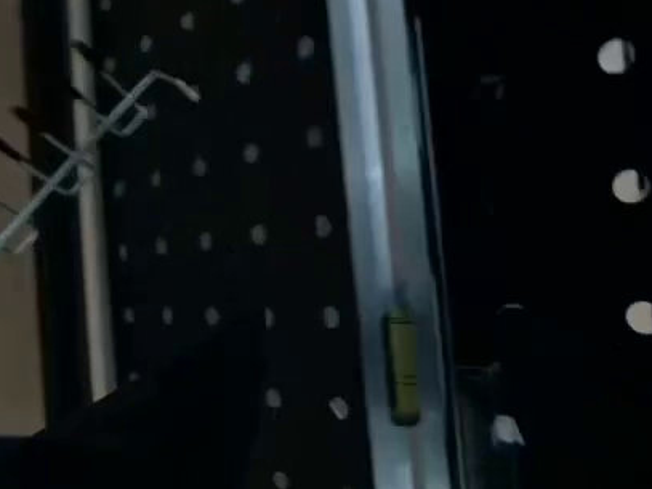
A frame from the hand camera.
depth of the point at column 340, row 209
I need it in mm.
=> 181
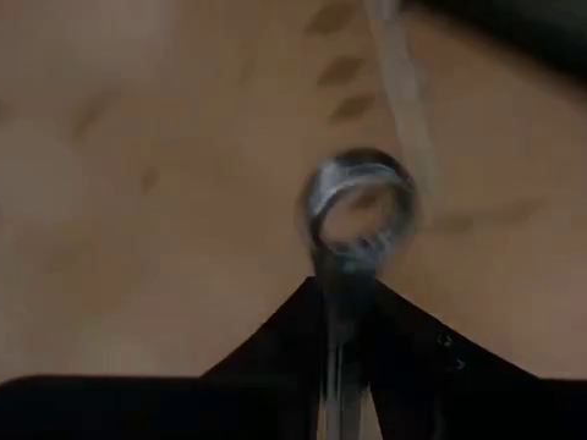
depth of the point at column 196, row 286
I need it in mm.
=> 164
